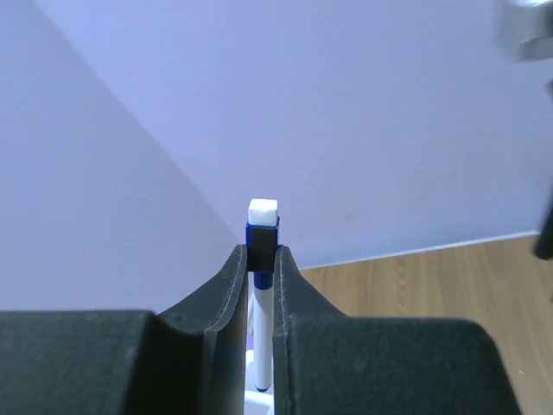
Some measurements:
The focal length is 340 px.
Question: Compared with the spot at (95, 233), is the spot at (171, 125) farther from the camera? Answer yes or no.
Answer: yes

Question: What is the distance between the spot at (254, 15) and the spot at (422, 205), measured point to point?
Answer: Straight line: 16.0 inches.

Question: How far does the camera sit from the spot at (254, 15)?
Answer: Roughly 17.3 inches.

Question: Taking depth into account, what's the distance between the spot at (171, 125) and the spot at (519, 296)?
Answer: My estimate is 23.5 inches.

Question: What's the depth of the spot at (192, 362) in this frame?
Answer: Maybe 2.0 inches.

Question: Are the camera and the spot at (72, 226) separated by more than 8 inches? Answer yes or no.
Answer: yes

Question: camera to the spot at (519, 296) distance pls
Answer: Close to 18.1 inches.

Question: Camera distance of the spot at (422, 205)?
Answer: The spot at (422, 205) sits about 23.4 inches away.

